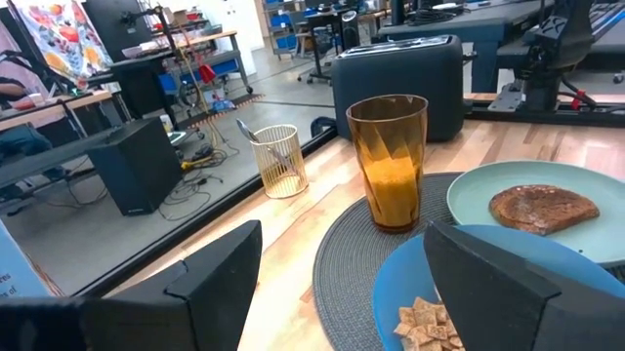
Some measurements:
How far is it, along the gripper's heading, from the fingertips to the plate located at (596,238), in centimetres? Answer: 19.5
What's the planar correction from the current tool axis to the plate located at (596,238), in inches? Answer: right: 11.3; down: 4.6
